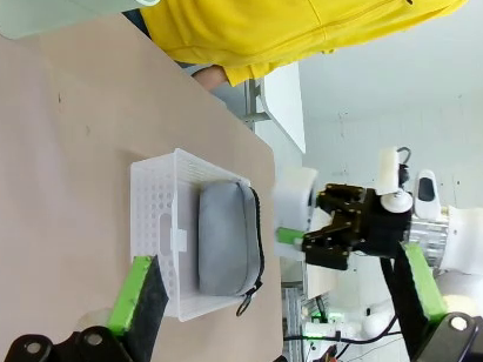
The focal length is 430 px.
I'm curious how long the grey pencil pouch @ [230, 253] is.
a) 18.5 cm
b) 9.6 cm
a) 18.5 cm
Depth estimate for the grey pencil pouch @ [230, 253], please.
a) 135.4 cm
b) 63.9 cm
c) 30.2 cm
b) 63.9 cm
